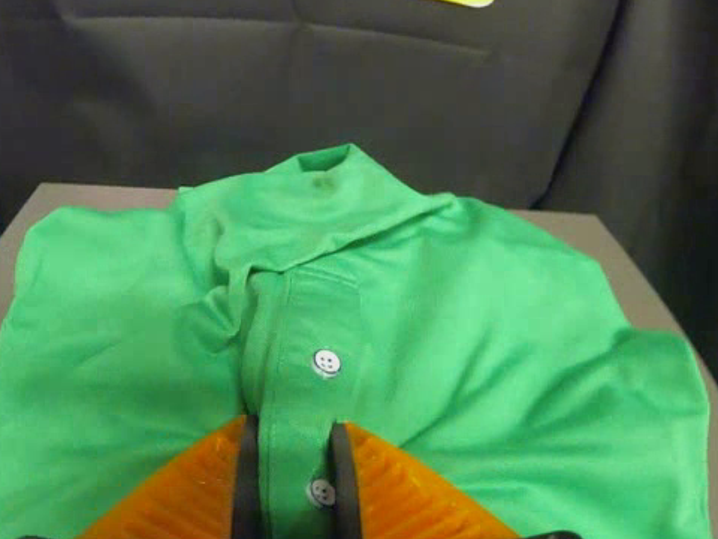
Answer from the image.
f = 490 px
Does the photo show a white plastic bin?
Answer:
no
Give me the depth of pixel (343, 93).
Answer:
66.9 cm
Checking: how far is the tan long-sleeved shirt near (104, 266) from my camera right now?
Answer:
not in frame
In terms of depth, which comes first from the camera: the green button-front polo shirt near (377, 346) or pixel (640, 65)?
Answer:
the green button-front polo shirt near (377, 346)
